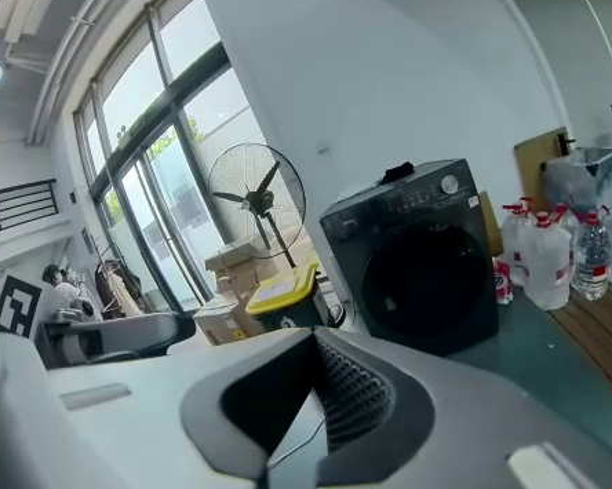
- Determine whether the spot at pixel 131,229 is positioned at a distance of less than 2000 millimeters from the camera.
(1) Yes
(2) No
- 2
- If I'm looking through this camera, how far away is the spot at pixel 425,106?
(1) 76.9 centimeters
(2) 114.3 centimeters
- 2
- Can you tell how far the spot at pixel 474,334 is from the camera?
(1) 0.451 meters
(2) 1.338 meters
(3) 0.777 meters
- 3
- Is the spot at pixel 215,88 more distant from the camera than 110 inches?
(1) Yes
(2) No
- 2
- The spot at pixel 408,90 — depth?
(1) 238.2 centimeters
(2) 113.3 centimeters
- 2
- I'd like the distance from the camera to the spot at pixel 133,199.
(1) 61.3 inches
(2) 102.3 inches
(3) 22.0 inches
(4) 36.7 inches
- 2
